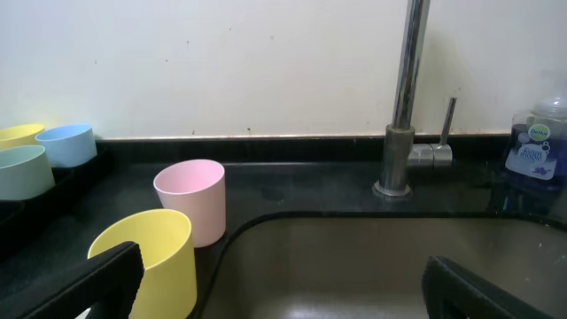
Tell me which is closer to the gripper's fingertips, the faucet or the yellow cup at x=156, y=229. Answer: yellow cup
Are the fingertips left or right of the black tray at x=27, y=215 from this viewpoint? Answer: right
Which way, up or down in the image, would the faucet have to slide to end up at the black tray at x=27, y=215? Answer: down
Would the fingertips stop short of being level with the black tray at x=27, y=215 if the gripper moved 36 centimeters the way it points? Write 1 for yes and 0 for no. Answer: 0
